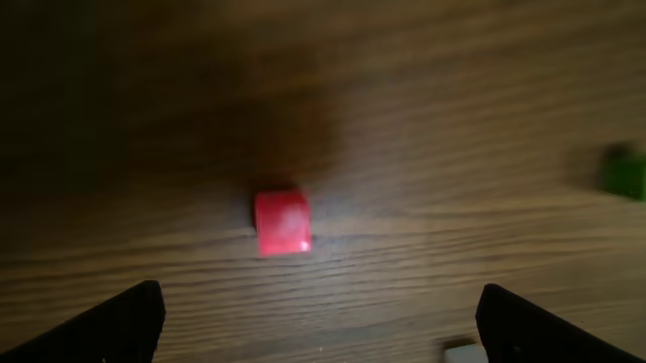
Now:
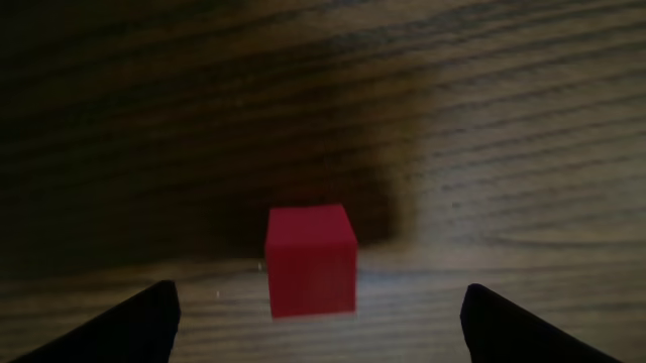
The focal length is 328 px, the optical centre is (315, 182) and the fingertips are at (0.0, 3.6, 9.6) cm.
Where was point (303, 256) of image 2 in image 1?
[278, 212]
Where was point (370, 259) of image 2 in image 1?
[322, 228]
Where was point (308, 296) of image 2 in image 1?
[281, 235]
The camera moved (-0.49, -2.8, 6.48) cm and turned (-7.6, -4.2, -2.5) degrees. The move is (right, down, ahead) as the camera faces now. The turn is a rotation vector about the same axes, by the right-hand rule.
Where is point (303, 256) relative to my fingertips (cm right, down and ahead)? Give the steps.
Same point in image 1: (278, 212)
Lens distortion: small
With the camera's turn undone = (278, 212) rotated by (7.6, 4.2, 2.5) degrees = (302, 167)
Parallax in y = 167 - 256 = -89 px
Pixels from centre = 167 - 182 = -15 px
Depth = (focal length · move down - pixels from centre · move ahead) / parallax = (328 · (-2.8) - (-15) · 6.48) / (-89) = (-918.4 - (-97.2)) / (-89) = -821.2 / (-89) = 9.2 cm
Right of the camera = (x - centre x) · depth / focal length = (303 - 315) · 9.2 / 328 = -0.3 cm
Down from the camera = (y - centre y) · depth / focal length = (256 - 182) · 9.2 / 328 = 2.1 cm
From the fingertips = (right, down, depth) - fingertips = (-0.3, 2.1, 9.2) - (0.0, 3.6, 9.6) = (-0.3, -1.5, -0.4) cm
Between the fingers? maybe
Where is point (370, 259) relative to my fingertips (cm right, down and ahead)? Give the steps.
Same point in image 1: (322, 228)
Lens distortion: small
With the camera's turn undone = (322, 228) rotated by (7.6, 4.2, 2.5) degrees = (345, 185)
Parallax in y = 185 - 259 = -74 px
Pixels from centre = 185 - 182 = 3 px
Depth = (focal length · move down - pixels from centre · move ahead) / parallax = (328 · (-2.8) - 3 · 6.48) / (-74) = (-918.4 - 19.44) / (-74) = -937.84 / (-74) = 12.7 cm
Right of the camera = (x - centre x) · depth / focal length = (370 - 315) · 12.7 / 328 = 2.1 cm
Down from the camera = (y - centre y) · depth / focal length = (259 - 182) · 12.7 / 328 = 3.0 cm
From the fingertips = (right, down, depth) - fingertips = (2.1, 3.0, 12.7) - (0.0, 3.6, 9.6) = (2.1, -0.6, 3.1) cm
Between the fingers? no
